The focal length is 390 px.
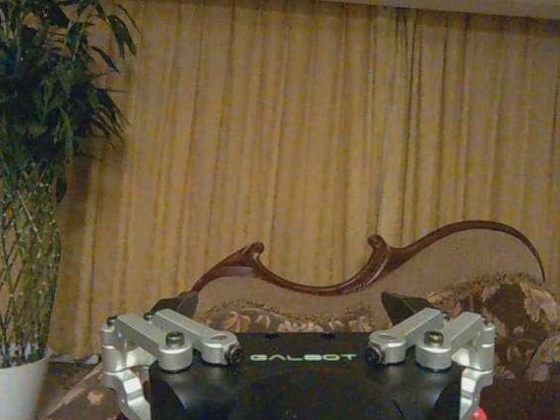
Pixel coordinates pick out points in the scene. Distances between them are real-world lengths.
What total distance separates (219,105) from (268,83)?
0.319 m

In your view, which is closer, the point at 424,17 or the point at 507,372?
the point at 507,372

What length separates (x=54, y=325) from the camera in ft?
7.368

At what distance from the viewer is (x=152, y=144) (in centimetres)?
229.6

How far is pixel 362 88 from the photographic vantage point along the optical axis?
2333 millimetres

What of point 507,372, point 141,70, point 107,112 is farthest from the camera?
point 141,70

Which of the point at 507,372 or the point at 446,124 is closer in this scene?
the point at 507,372

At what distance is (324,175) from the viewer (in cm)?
233.2

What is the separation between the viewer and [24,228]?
164.7cm

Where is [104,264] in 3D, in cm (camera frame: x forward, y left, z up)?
(227.5, 104.3, -32.2)

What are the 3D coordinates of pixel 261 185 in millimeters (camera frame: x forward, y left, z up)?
(2318, 113, 147)

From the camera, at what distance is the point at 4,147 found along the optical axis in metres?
1.561

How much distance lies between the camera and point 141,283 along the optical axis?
2302 millimetres

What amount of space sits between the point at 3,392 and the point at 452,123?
2.639m

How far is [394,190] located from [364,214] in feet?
0.758

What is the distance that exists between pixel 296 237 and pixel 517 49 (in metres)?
1.780

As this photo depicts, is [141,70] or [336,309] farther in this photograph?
[141,70]

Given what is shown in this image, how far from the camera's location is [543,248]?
93.31 inches

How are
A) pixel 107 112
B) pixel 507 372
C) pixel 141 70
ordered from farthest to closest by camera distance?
pixel 141 70 > pixel 107 112 > pixel 507 372

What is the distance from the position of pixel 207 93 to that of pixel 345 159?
3.013 ft

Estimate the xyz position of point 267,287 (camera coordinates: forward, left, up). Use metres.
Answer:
(1.758, 0.059, -0.352)

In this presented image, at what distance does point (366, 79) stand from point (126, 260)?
5.912ft

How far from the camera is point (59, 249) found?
1746 mm
